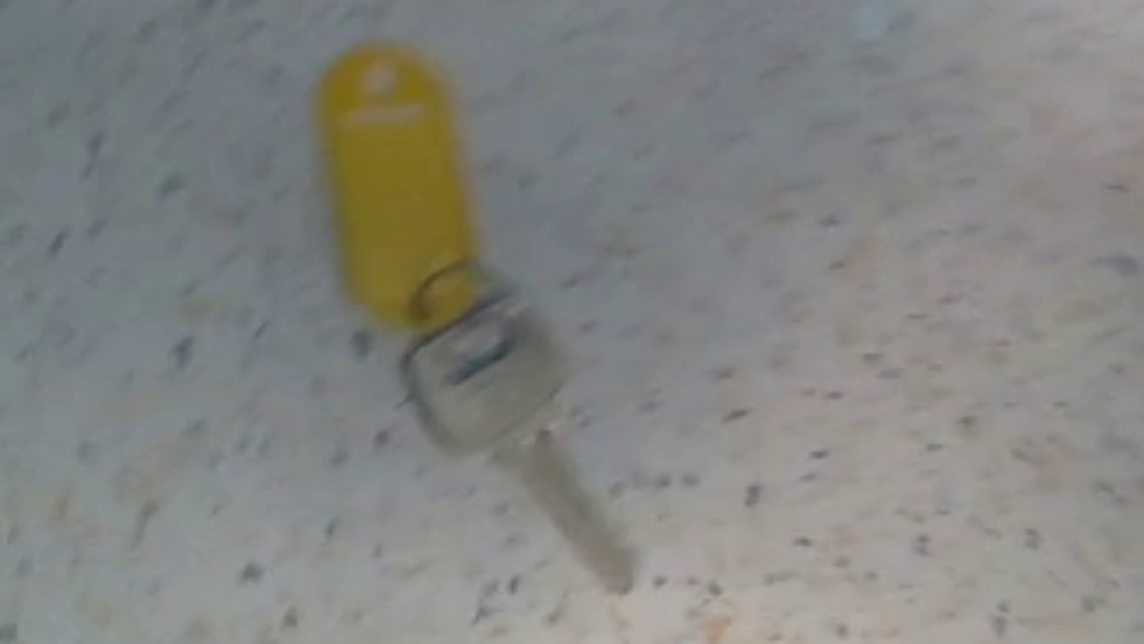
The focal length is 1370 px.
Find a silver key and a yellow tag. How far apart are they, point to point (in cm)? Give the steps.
Silver key: pixel (488, 372), depth ≈ 22.6 cm
Yellow tag: pixel (386, 106), depth ≈ 22.7 cm
Offset in the image plane ≈ 4.7 cm
Depth offset = 22.7 - 22.6 = 0.1 cm
Distance = √(offset in the image plane² + depth offset²) = √(4.7² + 0.1²) = 4.7 cm
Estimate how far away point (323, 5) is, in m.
0.228
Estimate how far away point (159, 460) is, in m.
0.207
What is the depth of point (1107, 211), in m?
0.276
